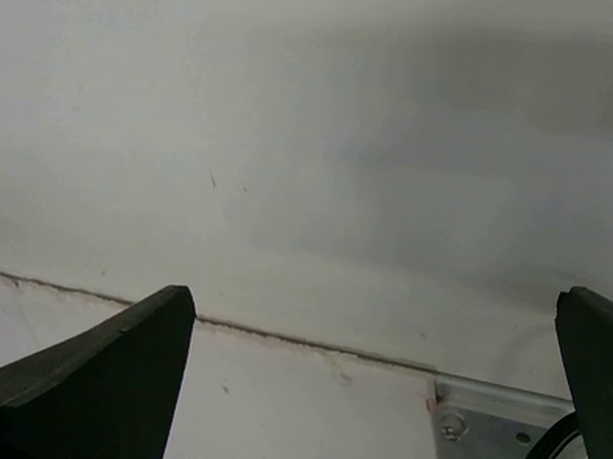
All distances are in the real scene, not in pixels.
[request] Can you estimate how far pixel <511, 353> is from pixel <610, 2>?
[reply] 13.9 cm
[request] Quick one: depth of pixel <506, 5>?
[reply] 17.6 cm
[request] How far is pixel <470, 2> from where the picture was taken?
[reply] 18.1 cm
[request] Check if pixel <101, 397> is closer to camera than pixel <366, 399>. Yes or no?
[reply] Yes
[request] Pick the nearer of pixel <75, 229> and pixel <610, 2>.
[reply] Pixel <610, 2>
